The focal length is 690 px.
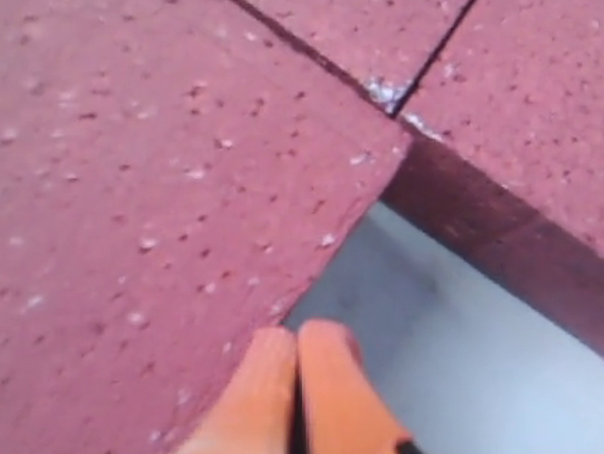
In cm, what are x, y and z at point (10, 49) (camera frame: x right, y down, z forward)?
(-5.7, -3.5, 13.6)

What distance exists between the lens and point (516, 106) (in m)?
0.153

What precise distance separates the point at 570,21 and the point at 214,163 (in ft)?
0.294

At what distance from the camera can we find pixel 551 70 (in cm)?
15.6

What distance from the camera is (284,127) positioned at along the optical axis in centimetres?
14.2

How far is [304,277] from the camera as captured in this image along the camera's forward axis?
137 mm

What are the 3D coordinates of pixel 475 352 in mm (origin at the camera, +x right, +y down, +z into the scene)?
(47, 34, 189)

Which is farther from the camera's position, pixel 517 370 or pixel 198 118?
pixel 517 370

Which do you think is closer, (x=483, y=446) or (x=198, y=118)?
(x=198, y=118)

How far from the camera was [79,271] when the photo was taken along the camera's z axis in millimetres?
130

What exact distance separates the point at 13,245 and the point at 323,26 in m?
0.077

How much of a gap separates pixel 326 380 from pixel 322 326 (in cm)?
1.9

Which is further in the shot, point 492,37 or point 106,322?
point 492,37

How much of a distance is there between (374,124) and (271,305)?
0.044m

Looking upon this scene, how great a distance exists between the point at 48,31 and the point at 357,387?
0.311 feet

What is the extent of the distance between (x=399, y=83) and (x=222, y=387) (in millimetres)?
72

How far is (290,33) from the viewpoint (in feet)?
0.481

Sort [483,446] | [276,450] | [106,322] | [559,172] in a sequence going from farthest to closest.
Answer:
1. [483,446]
2. [559,172]
3. [106,322]
4. [276,450]

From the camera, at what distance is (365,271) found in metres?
0.189

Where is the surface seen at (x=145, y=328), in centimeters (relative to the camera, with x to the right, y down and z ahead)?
(-2.9, 1.9, 13.1)

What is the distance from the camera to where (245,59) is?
0.471ft

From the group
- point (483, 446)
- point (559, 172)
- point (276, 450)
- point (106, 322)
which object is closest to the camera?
point (276, 450)

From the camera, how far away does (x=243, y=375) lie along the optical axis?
9.6cm
